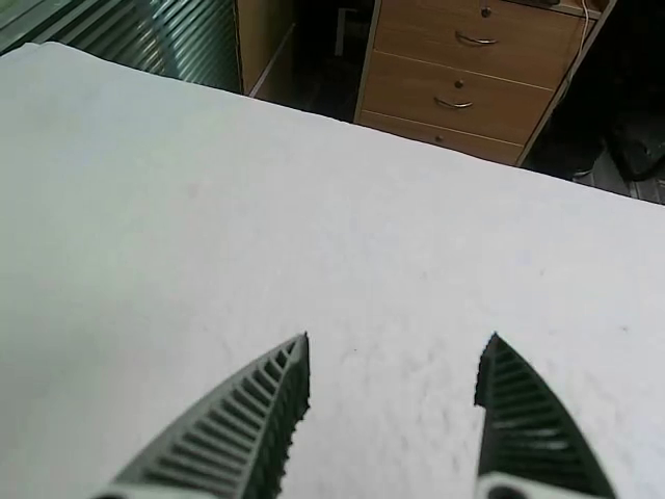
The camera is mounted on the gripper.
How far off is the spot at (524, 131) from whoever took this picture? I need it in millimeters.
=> 1329
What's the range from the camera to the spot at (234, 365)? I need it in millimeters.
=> 364
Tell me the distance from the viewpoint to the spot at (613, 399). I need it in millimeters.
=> 386
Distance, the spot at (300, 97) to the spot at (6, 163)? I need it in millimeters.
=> 1396
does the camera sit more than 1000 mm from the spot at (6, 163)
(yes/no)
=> No.
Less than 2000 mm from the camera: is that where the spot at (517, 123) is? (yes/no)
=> Yes.
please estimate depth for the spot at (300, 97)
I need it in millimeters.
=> 1756
